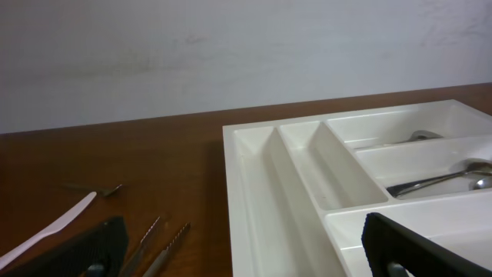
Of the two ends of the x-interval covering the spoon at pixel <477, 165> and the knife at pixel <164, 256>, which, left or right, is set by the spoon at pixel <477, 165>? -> Right
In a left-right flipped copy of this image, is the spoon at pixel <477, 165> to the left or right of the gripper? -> Left
